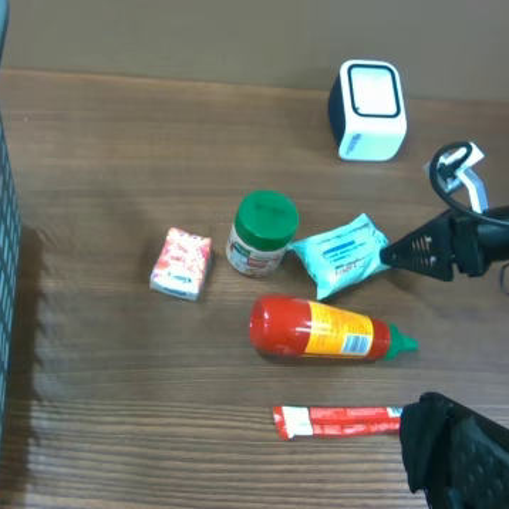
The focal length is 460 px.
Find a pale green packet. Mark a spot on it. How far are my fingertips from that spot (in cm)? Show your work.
Where the fingertips would meet: pixel (189, 417), depth ≈ 9.5 cm
Pale green packet: pixel (340, 253), depth ≈ 54.1 cm
Forward = object depth - fingertip depth = 54.1 - 9.5 = 44.6 cm
Right of the fingertips ≈ 17.3 cm
Down from the fingertips ≈ -3.4 cm
Straight-line distance = √(forward² + right² + down²) = √(44.6² + 17.3² + (-3.4)²) = 48.0 cm
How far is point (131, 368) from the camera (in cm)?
47.5
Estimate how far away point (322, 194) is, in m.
0.629
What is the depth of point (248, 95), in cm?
72.5
